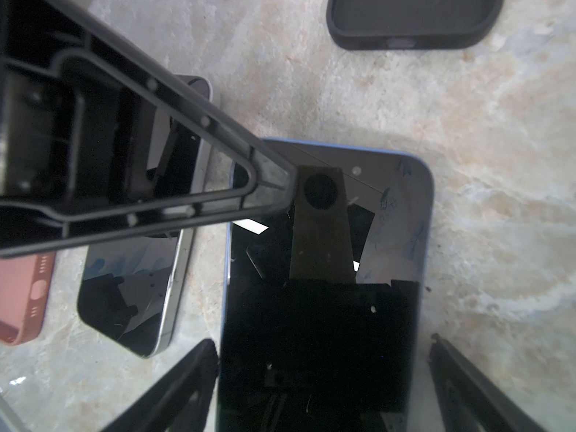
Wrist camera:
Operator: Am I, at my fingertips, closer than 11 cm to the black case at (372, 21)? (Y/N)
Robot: N
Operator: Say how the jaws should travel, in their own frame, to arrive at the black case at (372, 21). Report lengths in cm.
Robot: right: 2.5 cm, up: 11.1 cm and forward: 8.1 cm
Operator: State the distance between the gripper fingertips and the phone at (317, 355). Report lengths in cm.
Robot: 0.2 cm
